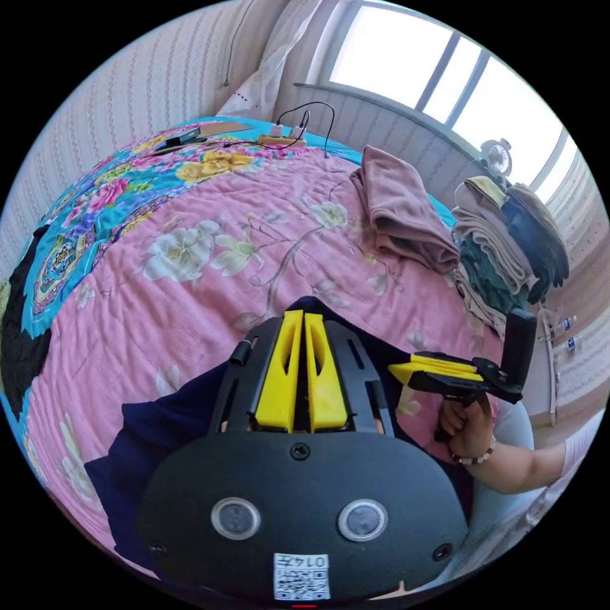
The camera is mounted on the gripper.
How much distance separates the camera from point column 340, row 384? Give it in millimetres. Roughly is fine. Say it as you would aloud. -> seventy-four millimetres
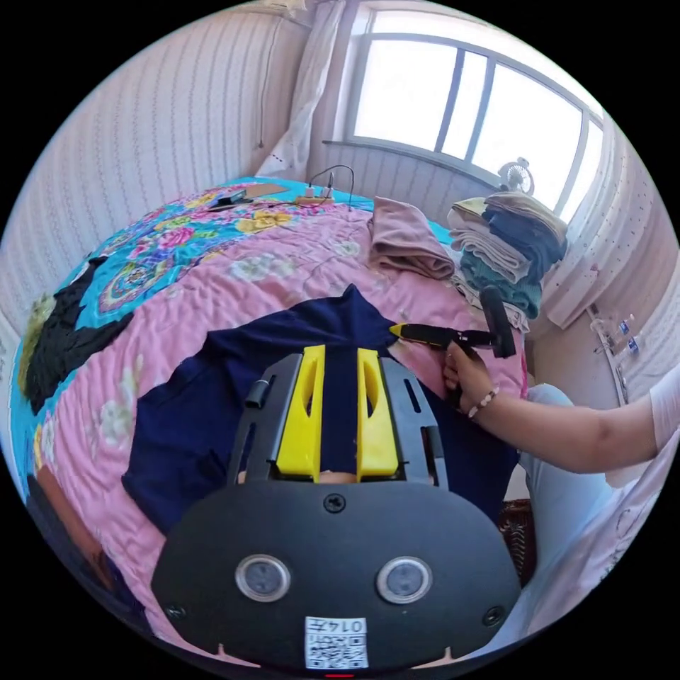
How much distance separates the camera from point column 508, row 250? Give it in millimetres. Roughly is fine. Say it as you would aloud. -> three hundred eighty-eight millimetres
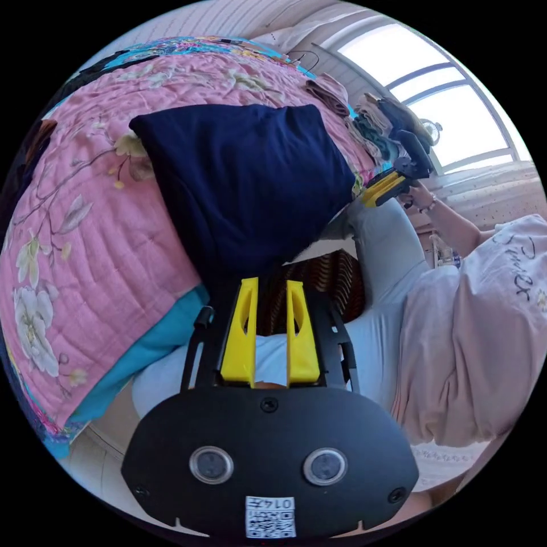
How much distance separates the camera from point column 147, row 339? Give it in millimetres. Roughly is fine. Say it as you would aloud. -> one hundred forty-seven millimetres
